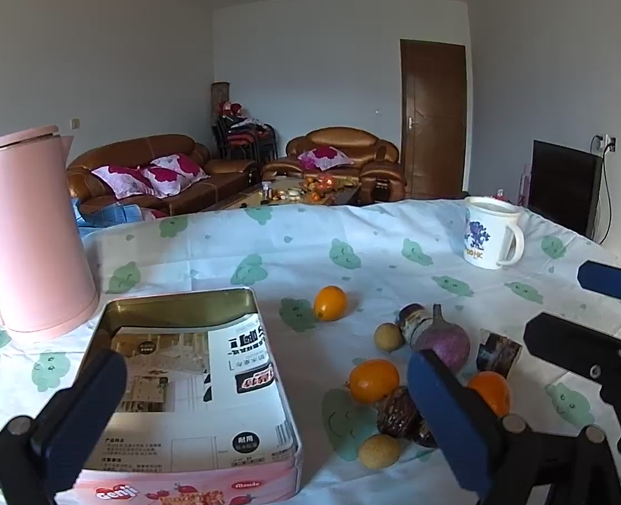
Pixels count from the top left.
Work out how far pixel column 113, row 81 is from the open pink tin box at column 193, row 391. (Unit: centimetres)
A string stretched from pixel column 113, row 81 to the open pink tin box at column 193, row 391 would measure 342.7 cm.
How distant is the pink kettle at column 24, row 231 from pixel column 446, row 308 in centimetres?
The distance separating pixel column 446, row 308 and the pink kettle at column 24, row 231 is roughly 47.7 cm.
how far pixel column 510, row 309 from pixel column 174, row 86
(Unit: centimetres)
A straight line from pixel column 510, row 309 to pixel column 174, row 86 would be 418.5 cm long.
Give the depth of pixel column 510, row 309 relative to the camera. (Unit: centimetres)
The range from the camera to pixel column 510, row 309 is 37.6 cm.
